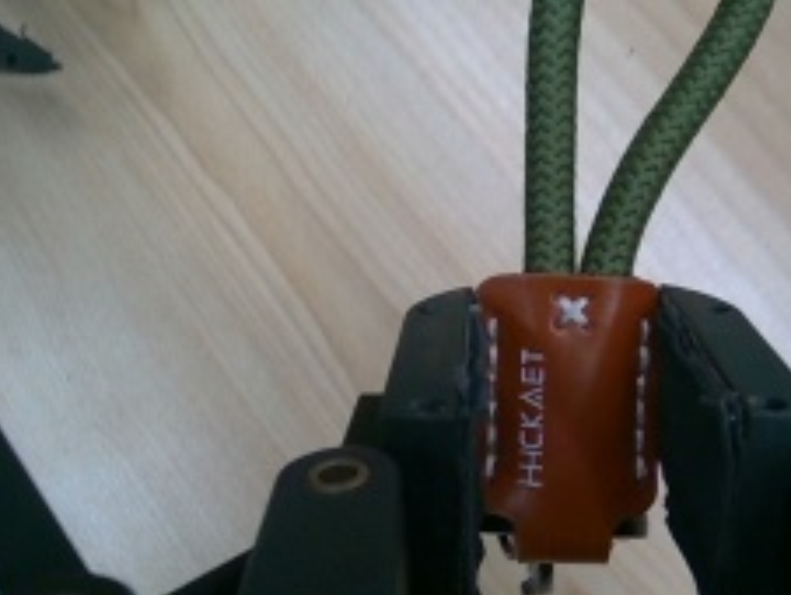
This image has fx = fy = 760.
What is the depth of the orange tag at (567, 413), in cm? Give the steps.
True size ≈ 3.2 cm
Edge pixels: (567, 278), (567, 561)
Size in the image = 561 - 278 = 283 px
Depth = focal length · true size / size in the image = 760 · 3.2 / 283 = 8.6 cm
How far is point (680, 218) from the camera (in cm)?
21.6
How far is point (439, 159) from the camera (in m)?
0.222
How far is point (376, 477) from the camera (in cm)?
6.9
